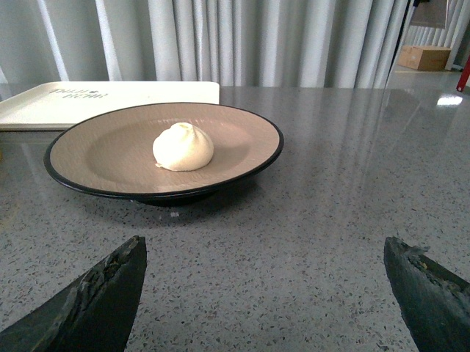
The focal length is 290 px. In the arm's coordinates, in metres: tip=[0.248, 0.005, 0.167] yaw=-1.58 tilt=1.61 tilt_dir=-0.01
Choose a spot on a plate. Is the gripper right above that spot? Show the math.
Plate: at (101, 157)
Spot straight below the gripper: below the image
Gap right in the image ~ -0.143 m
Gap up in the image ~ 0.187 m
Image right, in the arm's axes = (cos(yaw), sin(yaw)) = (cos(-1.58), sin(-1.58)) = (-0.009, -1.000)
Image up, in the arm's axes = (-sin(yaw), cos(yaw)) = (1.000, -0.009)
Move = gap right * image right + gap up * image up = -0.143 * (-0.009, -1.000) + 0.187 * (1.000, -0.009) = (0.188, 0.141) m
New position = tip + move = (0.248, 0.005) + (0.188, 0.141) = (0.436, 0.146) m
Distance to move = sqrt(0.188**2 + 0.141**2) = 0.235 m
Lined up (within 0.02 m)? 0.235 >= 0.02, so no
